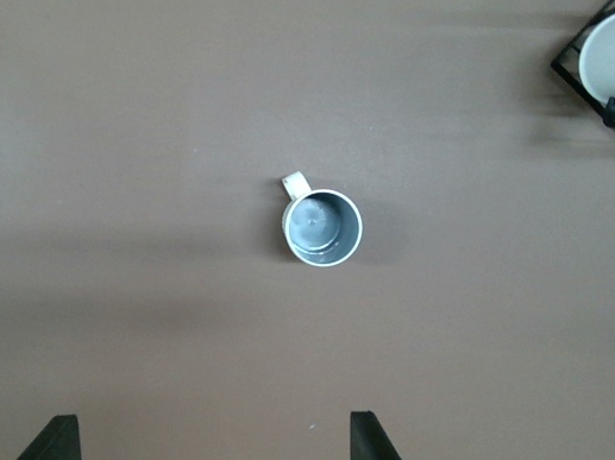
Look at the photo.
Question: How far does the cup at (321, 220) sit to either side of the jaws, in metres?
Answer: right: 0.108

Question: By how much should the gripper move forward to bring its tips level with the cup at (321, 220), in metres? Digits only.
Answer: 0.417

Question: To point directly at the cup at (321, 220), which way does the arm need to shift in the wrist camera view, upward or downward?
Answer: up

